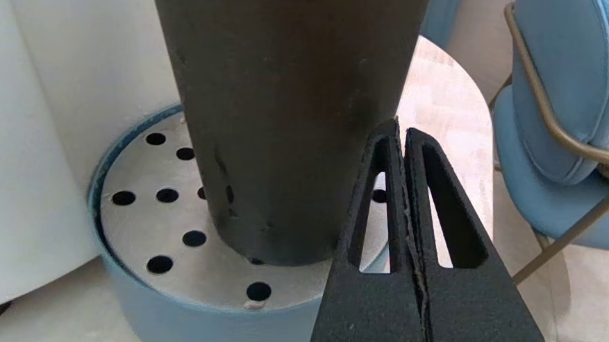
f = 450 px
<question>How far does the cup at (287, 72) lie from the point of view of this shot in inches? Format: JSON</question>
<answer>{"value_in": 4}</answer>
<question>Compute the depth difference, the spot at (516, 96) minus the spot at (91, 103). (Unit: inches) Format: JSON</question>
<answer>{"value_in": 27}</answer>
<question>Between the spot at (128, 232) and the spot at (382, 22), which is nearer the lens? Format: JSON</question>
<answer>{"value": "spot at (382, 22)"}</answer>
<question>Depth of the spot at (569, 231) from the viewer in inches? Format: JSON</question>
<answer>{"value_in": 29}</answer>
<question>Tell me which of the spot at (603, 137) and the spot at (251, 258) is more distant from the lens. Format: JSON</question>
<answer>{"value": "spot at (603, 137)"}</answer>
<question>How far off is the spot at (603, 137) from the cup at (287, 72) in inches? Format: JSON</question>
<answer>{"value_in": 25}</answer>
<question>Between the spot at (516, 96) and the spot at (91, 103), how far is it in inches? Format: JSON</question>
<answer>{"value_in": 35}</answer>
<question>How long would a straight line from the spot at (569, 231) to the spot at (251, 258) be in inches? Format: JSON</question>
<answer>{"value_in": 29}</answer>
